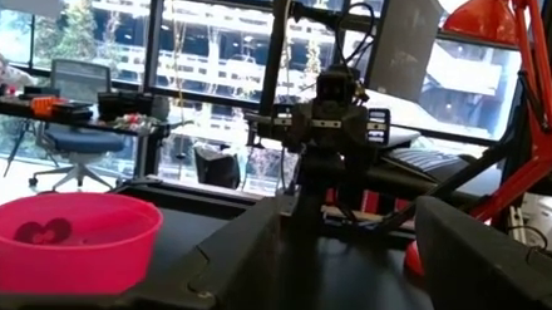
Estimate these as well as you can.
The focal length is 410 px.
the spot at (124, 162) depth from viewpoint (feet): 11.0
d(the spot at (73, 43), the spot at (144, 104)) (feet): 5.7
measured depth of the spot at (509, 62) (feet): 10.7
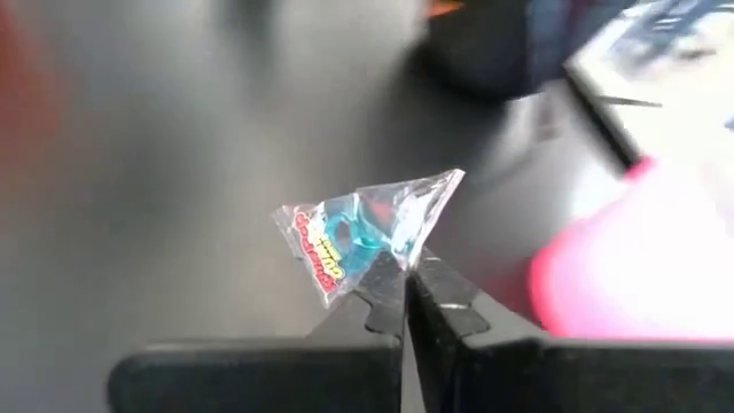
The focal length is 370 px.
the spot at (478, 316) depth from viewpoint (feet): 0.2
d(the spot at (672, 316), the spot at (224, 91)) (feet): 1.0
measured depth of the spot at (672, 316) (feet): 0.6
